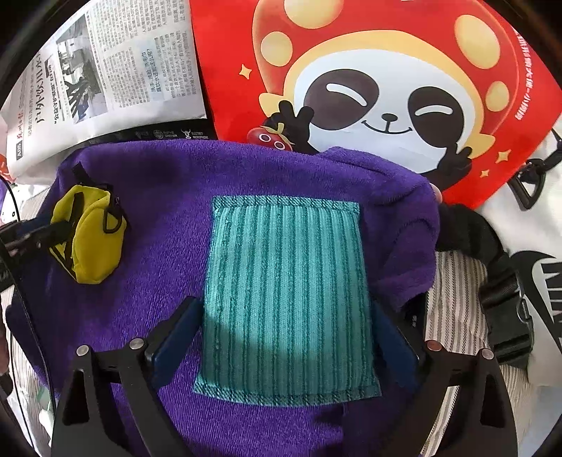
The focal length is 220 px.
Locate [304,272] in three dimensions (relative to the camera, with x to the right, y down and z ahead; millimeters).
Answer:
(9, 17, 108)

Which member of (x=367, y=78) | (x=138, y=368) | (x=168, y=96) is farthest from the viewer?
(x=168, y=96)

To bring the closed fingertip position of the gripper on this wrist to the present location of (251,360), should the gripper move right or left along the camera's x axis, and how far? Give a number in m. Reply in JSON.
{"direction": "left", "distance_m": 0.018}

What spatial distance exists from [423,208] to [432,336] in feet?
0.29

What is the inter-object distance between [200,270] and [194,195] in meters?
0.05

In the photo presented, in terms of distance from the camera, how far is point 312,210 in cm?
12.3

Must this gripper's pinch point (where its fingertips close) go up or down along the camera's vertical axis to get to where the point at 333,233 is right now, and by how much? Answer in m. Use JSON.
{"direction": "up", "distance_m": 0.039}

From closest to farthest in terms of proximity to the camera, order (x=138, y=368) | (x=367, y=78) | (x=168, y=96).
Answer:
(x=138, y=368)
(x=367, y=78)
(x=168, y=96)

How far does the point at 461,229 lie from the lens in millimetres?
133

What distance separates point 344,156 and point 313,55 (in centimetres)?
6.2

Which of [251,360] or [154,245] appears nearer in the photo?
[251,360]

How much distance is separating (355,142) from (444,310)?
132mm

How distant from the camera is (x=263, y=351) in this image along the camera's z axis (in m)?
0.09

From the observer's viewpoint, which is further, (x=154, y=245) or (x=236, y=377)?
(x=154, y=245)

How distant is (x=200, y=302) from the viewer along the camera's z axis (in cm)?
10.5

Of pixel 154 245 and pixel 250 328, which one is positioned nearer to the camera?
pixel 250 328

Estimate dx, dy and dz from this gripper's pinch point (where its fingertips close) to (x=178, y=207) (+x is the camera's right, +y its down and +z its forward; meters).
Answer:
(-0.076, -0.058, 0.008)

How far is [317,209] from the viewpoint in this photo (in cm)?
12.3

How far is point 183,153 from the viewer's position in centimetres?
12.5

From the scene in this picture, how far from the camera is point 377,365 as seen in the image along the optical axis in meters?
0.09

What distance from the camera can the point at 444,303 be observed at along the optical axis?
0.402 feet

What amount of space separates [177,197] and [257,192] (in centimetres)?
6.0

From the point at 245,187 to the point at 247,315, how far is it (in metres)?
0.08

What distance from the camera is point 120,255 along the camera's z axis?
120mm

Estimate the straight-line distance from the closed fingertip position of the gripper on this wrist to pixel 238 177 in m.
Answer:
0.08

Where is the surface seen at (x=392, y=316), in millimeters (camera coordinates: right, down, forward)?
(48, 35, 85)

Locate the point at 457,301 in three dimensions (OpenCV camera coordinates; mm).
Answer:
(133, 48, 122)
